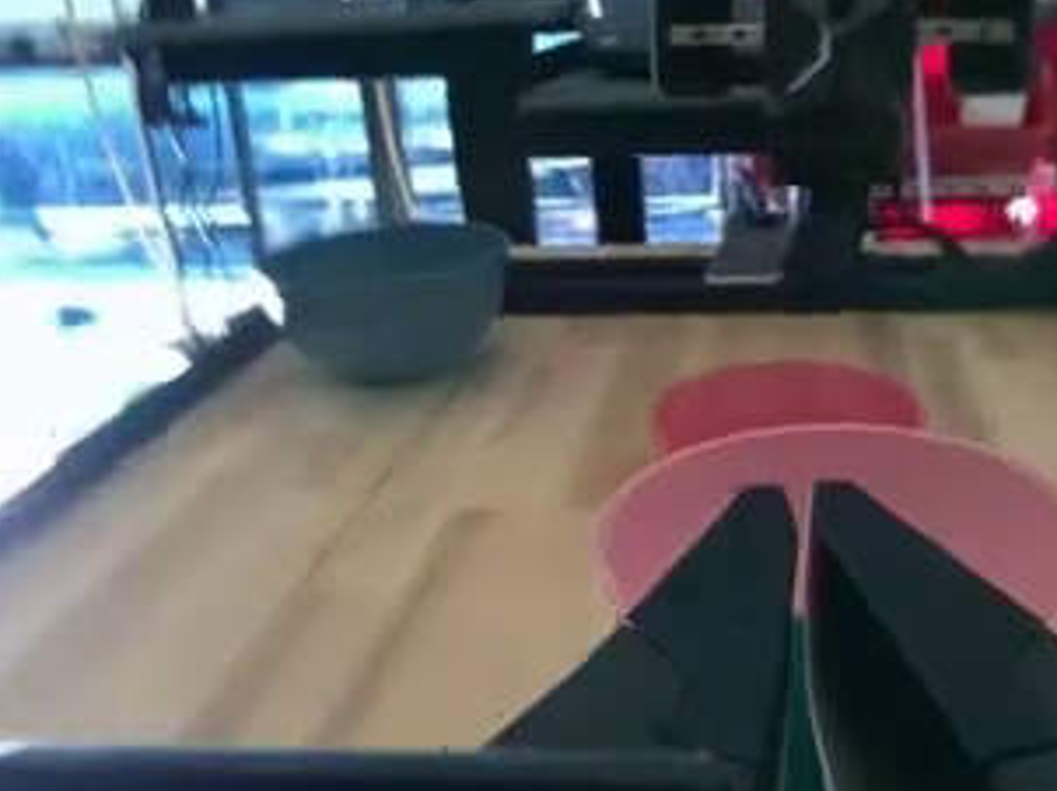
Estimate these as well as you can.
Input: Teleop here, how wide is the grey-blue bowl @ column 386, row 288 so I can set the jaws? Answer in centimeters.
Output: Something like 12.5 cm.
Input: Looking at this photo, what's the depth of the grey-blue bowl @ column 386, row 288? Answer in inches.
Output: Maybe 24.9 in.
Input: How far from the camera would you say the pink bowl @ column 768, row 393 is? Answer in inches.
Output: It's 21.7 in away.
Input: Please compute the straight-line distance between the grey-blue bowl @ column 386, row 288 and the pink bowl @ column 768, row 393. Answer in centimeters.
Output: 22.9 cm
